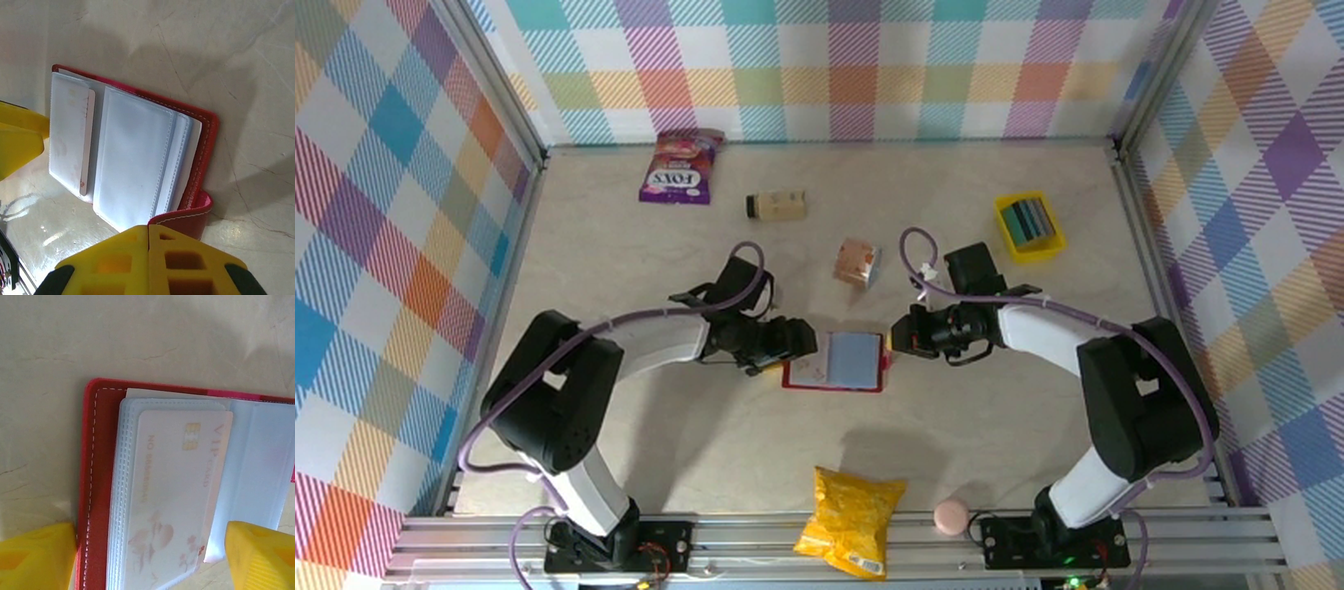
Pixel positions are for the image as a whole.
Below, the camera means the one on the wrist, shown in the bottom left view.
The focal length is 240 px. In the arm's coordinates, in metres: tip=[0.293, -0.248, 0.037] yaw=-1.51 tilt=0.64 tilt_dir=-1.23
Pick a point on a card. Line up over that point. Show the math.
Card: at (176, 491)
Going straight down, the gripper lands at: (144, 529)
Offset right in the picture ≈ 0.017 m
Offset up in the picture ≈ 0.012 m
Picture right, in the arm's axes = (cos(yaw), sin(yaw)) = (cos(-1.51), sin(-1.51)) = (0.061, -0.998)
Picture up, in the arm's axes = (-sin(yaw), cos(yaw)) = (0.998, 0.061)
Move = offset right · picture right + offset up · picture up = 0.017 · (0.061, -0.998) + 0.012 · (0.998, 0.061) = (0.013, -0.016) m
New position = tip + move = (0.293, -0.248) + (0.013, -0.016) = (0.306, -0.264) m
Distance to move = √(0.013² + (-0.016)²) = 0.021 m
Lined up to begin with (within 0.02 m)? 0.021 ≥ 0.02, so no
